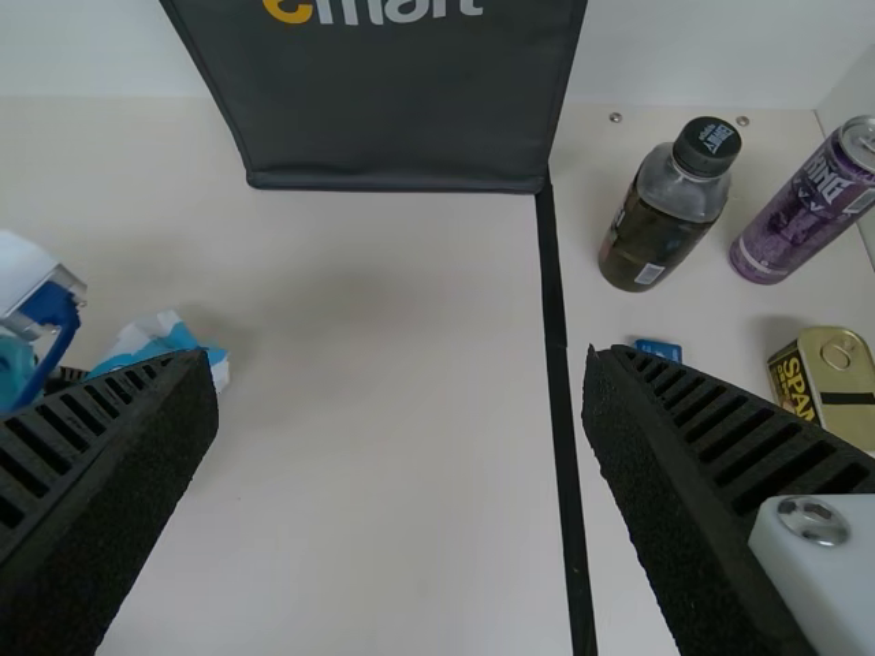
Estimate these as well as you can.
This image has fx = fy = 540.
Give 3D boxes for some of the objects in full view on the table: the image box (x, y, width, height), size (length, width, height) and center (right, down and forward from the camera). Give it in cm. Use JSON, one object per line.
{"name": "dark plastic bottle", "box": [599, 118, 142, 174], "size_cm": [6.4, 5.2, 16.7], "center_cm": [17.7, -8.4, 43.0]}

